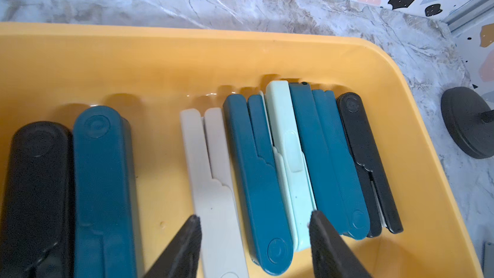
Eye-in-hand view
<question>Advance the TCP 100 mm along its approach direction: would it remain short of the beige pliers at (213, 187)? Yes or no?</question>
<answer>No</answer>
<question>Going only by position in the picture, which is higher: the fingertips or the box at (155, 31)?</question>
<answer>The box at (155, 31) is higher in the picture.</answer>
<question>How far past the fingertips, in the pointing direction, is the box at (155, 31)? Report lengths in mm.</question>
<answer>Roughly 73 mm ahead of the tips.</answer>
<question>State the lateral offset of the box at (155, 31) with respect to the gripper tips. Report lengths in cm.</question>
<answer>It's 6.2 cm left.</answer>
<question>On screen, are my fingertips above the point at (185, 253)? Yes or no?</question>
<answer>Yes.</answer>
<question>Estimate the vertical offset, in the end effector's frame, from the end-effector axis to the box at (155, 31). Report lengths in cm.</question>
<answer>The TCP, moving up or down in the gripper's own frame to center on the box at (155, 31), needs to go 7.3 cm up.</answer>
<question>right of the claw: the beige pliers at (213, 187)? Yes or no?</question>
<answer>No</answer>
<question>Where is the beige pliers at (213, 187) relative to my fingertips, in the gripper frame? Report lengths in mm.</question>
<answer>Go 28 mm left, 27 mm down and 47 mm forward.</answer>
